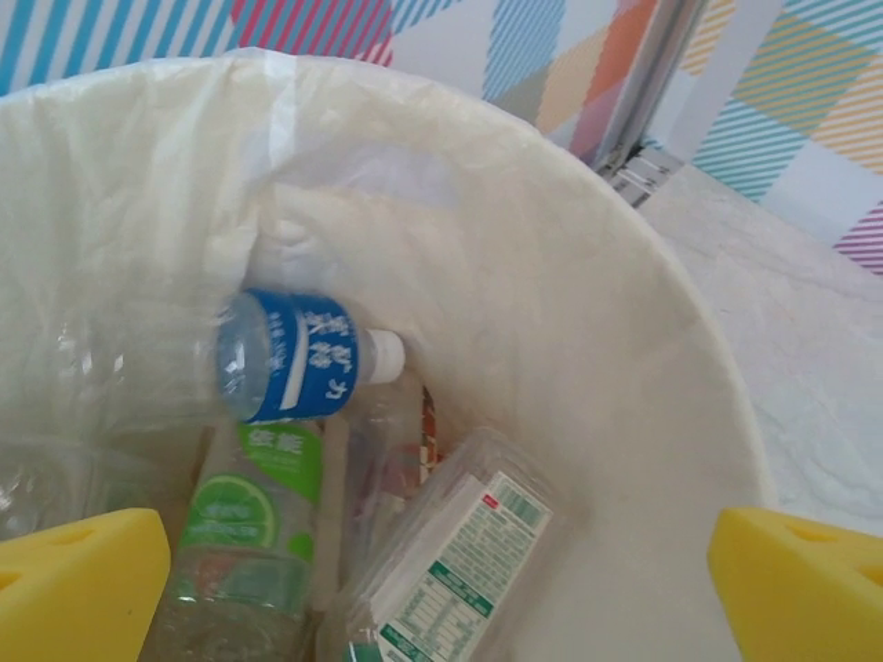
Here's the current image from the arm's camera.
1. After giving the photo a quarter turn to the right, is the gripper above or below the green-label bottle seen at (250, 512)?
below
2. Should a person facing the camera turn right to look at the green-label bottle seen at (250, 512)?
yes
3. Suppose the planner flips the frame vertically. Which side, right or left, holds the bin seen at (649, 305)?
right
